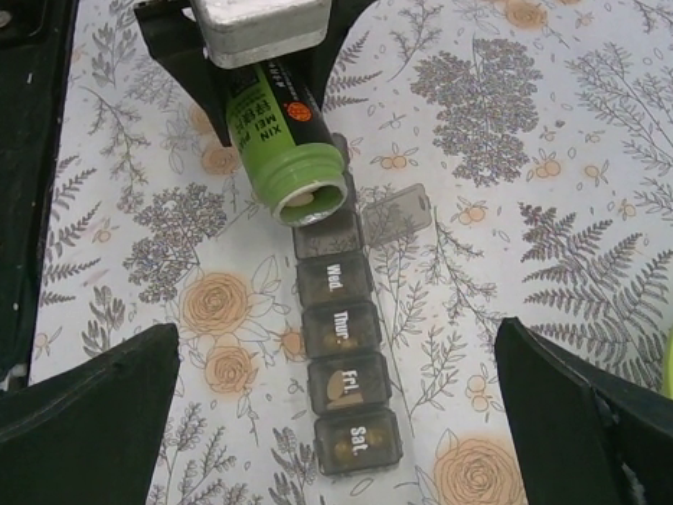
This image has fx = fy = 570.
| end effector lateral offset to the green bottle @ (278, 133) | left: 3.0 cm |
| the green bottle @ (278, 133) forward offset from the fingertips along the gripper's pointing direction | 14.8 cm |
